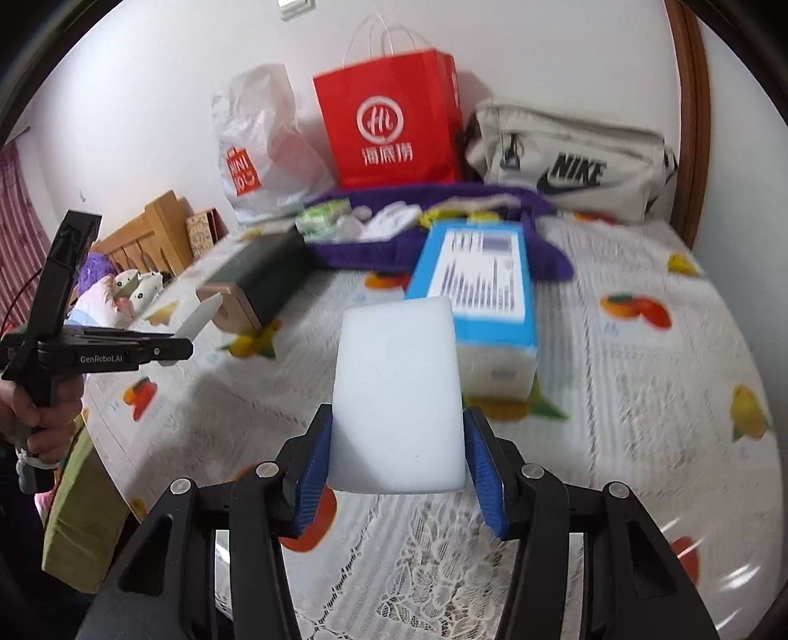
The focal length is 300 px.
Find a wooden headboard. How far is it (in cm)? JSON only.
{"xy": [151, 243], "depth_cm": 88.4}
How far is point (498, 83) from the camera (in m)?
0.40
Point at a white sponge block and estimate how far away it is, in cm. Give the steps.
Location: (398, 400)
Edge pixels: (333, 400), (460, 393)
Span in pixels = √((460 - 333)² + (400 - 393)²) = 127 px
Physical span ≈ 5.0 cm
Distance = focal length × physical span / span in pixels = 300 × 5.0 / 127 = 11.8 cm
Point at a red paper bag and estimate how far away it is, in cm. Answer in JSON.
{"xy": [392, 118], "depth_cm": 41.0}
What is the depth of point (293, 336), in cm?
28.3
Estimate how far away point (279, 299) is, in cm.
31.2
